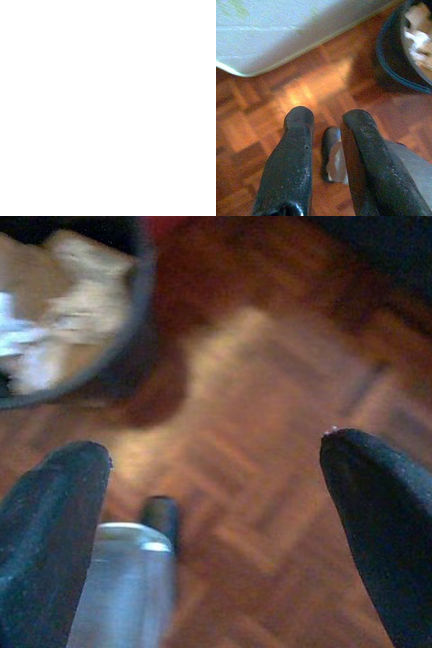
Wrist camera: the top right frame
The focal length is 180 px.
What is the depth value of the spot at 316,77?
approx. 63.8 centimetres
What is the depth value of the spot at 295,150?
approx. 6.2 centimetres
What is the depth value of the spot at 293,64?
approx. 63.4 centimetres
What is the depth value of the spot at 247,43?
approx. 38.4 centimetres
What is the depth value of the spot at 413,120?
approx. 66.0 centimetres
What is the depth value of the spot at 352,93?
approx. 64.2 centimetres
